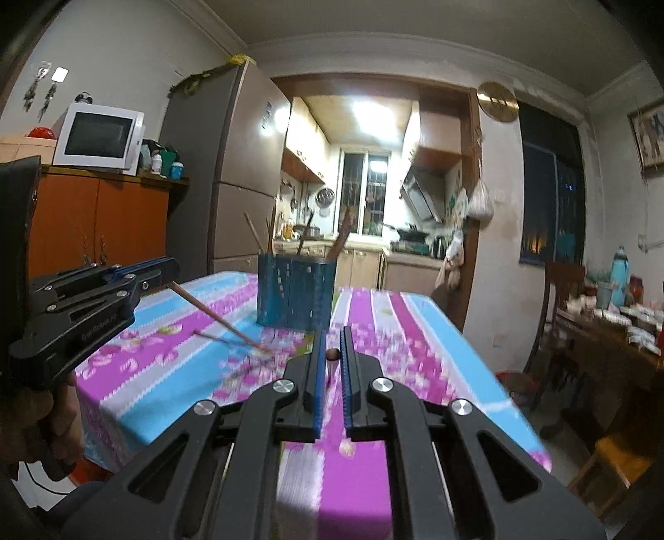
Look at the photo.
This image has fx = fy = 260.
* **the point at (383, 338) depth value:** 48.1 centimeters
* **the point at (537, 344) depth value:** 139.8 centimeters
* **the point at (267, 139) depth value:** 129.1 centimeters
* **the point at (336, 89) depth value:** 163.6 centimeters
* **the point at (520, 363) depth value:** 151.5 centimeters
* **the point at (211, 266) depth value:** 107.7 centimeters
